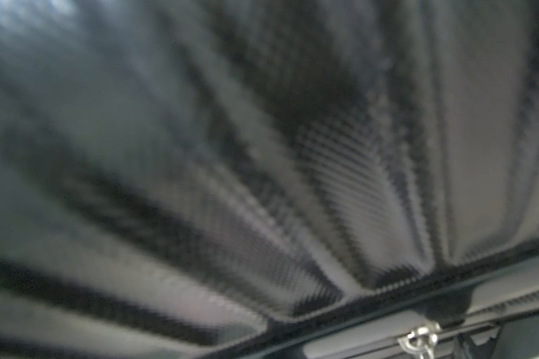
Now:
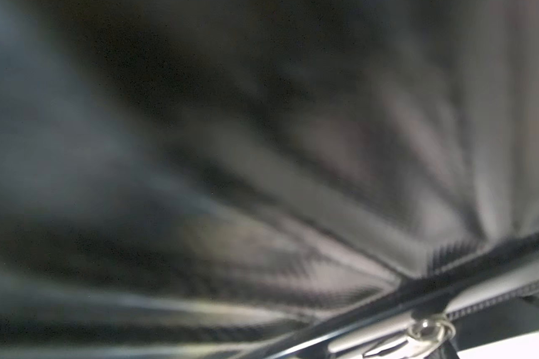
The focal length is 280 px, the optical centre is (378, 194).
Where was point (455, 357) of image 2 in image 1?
on the gripper
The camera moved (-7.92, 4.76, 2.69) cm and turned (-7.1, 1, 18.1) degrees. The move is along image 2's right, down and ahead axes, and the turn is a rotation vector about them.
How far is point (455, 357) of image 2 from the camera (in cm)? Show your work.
Same point in image 1: it moves with the camera, so can't triangulate
Depth by eye ~ 8.0 cm
